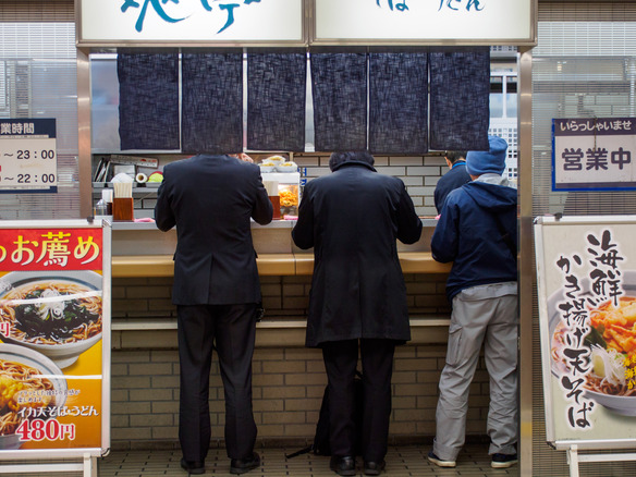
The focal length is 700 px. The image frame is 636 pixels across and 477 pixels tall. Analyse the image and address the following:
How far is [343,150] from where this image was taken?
4.10m

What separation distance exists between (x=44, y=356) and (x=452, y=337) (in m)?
2.40

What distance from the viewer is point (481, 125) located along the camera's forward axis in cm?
404

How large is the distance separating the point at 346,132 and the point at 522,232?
1.13m

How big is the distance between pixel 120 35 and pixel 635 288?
2.96 metres

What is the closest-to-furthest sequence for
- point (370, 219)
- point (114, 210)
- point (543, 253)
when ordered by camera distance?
1. point (543, 253)
2. point (370, 219)
3. point (114, 210)

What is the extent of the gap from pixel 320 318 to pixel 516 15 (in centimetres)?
202

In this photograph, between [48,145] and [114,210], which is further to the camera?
[114,210]

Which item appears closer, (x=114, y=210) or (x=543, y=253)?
(x=543, y=253)

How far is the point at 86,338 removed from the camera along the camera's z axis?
359cm

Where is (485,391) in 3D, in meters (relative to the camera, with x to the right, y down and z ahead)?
(1.15, 1.05, 4.82)

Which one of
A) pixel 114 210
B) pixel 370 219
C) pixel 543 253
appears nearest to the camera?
pixel 543 253

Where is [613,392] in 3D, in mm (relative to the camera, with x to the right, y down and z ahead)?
(1503, 784, 3551)

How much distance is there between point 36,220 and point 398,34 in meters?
2.13

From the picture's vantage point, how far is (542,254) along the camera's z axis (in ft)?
11.7

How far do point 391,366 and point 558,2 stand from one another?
2.30 m

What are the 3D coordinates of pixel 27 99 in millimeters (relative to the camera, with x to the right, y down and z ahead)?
(-1572, -752, 3834)

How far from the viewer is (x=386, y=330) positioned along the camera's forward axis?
13.7 ft

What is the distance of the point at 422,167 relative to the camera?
811 centimetres

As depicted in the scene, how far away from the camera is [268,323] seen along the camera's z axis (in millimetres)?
4615

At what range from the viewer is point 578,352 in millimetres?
3562

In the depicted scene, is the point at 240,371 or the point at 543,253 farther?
the point at 240,371

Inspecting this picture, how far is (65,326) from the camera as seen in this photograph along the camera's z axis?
3589 millimetres
